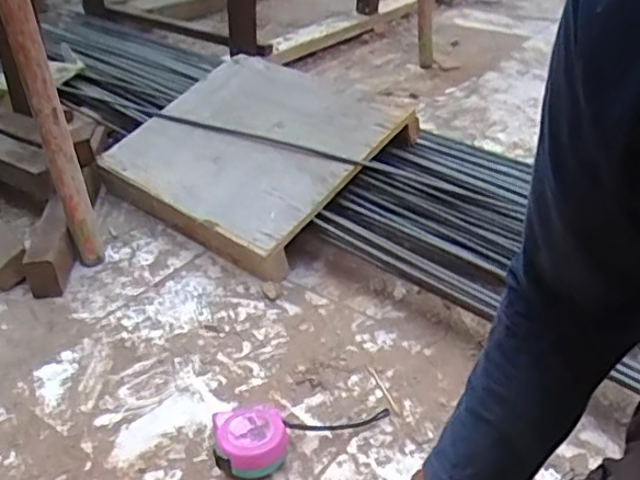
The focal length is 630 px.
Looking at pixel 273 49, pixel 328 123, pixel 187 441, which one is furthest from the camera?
pixel 273 49

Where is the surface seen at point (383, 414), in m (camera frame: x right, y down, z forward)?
(0.075, 0.209, 0.759)

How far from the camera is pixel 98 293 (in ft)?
3.090

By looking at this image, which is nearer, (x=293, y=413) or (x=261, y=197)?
(x=293, y=413)

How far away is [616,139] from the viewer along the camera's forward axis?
0.938ft

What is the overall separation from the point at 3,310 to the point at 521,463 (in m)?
0.733

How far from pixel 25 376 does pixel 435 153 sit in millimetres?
767

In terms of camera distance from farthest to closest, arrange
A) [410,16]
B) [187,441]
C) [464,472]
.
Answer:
[410,16], [187,441], [464,472]

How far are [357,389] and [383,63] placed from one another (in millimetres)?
1369

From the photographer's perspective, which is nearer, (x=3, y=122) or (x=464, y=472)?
(x=464, y=472)

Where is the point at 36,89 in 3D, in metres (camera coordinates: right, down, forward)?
(-0.413, -0.220, 0.894)

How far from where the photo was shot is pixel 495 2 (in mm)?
2624

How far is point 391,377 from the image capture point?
2.668 ft

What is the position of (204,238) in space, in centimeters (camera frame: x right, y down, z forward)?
(-19.0, -0.3, 102.2)

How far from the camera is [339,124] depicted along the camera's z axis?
1117mm

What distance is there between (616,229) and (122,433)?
594 millimetres

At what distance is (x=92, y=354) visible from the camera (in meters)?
0.831

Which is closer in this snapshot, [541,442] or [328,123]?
[541,442]

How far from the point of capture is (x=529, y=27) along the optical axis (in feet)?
7.551

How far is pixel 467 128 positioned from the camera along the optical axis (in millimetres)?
1539

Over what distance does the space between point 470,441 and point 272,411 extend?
0.924 ft

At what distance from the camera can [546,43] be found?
2.097 meters

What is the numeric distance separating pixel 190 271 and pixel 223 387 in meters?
0.263
